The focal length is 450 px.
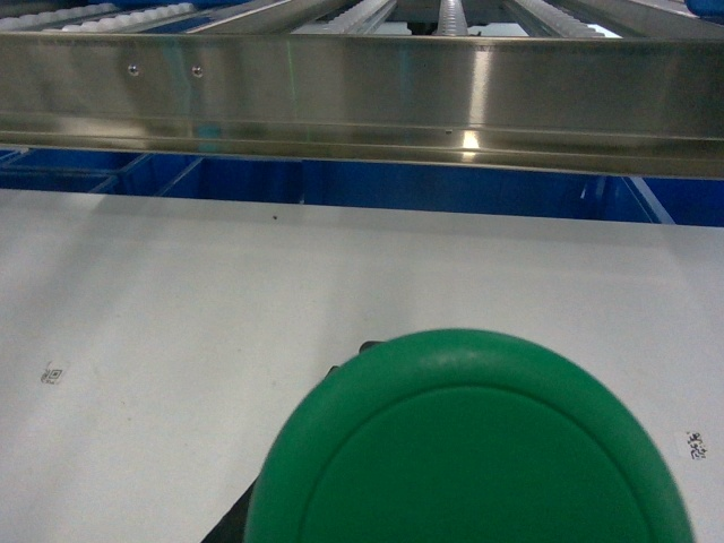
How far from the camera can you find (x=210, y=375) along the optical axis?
13.44 inches

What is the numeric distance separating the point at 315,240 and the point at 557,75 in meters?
0.251

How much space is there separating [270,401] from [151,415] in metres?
0.085

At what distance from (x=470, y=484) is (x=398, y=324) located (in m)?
0.308

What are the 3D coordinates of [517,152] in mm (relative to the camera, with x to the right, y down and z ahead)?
(123, -106, 377)

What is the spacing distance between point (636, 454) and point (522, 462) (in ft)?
0.054

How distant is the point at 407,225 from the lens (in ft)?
1.510

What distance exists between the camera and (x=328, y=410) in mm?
67

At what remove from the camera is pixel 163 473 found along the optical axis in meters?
0.290

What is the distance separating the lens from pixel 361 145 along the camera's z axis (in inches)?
15.28

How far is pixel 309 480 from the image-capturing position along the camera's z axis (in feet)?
0.207

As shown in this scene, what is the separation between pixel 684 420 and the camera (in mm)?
305

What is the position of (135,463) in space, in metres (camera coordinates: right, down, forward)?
(-0.156, 0.122, 0.296)

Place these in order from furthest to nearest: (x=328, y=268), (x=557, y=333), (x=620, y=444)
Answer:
(x=328, y=268) > (x=557, y=333) > (x=620, y=444)

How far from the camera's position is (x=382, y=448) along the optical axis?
6.4 cm

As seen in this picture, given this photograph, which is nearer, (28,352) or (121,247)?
(28,352)

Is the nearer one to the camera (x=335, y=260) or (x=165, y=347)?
(x=165, y=347)

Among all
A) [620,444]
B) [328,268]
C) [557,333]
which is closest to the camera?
[620,444]

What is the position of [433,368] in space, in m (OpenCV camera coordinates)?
(0.009, 0.013, 0.067)

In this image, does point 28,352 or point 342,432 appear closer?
point 342,432

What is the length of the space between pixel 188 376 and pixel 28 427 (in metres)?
0.110

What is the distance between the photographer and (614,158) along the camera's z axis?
1.204 feet

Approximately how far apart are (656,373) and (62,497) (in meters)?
0.414
